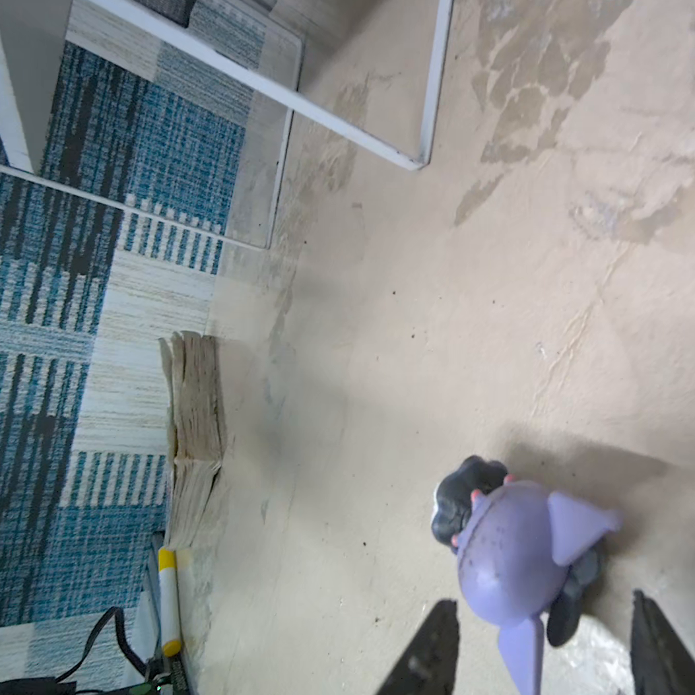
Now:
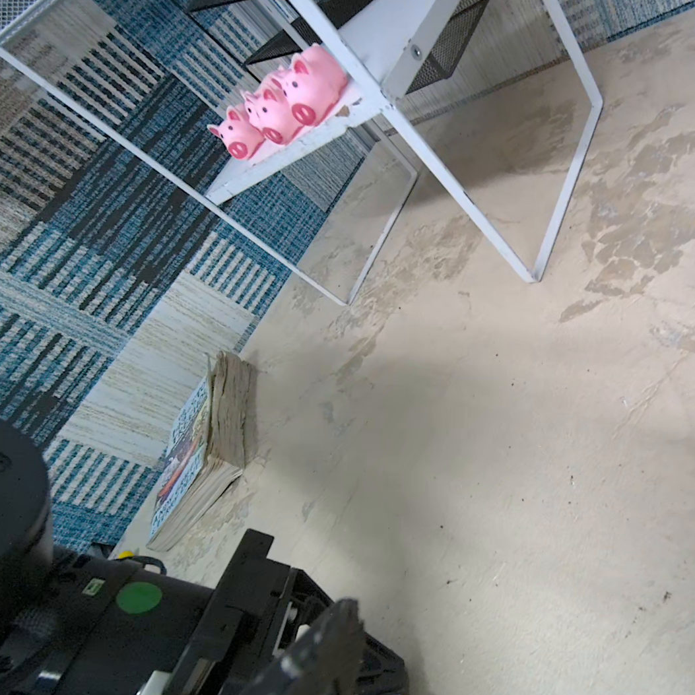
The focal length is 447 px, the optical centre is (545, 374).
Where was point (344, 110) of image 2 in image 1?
out of view
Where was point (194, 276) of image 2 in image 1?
[131, 252]
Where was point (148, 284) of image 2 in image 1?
[85, 275]
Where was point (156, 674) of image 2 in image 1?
out of view
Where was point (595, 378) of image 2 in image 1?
[503, 313]
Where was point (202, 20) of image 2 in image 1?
out of view
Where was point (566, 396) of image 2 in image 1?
[471, 348]
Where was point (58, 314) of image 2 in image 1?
[8, 335]
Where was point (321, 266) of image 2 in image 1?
[245, 202]
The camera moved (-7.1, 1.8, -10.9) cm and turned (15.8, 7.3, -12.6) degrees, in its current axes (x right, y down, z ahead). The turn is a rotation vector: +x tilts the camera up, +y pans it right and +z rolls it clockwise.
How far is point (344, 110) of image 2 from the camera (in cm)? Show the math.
In image 1: out of view, so can't triangulate
Depth by eye ≈ 26.7 cm
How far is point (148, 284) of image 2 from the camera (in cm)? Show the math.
In image 1: (85, 275)
Lens distortion: small
Corrected for the turn = (85, 275) rotated by (-15.8, -7.3, 12.6) degrees = (7, 281)
Parallax in x = 7 − 148 = -141 px
Pixels from centre = 7 − 545 = -538 px
Depth = (focal length × move right − pixels from centre × move ahead) ÷ parallax = (447 × (-7.1) − (-538) × (-10.9)) ÷ (-141) = (-3173.7 − 5864.2) ÷ (-141) = -9037.9 ÷ (-141) = 64.1 cm
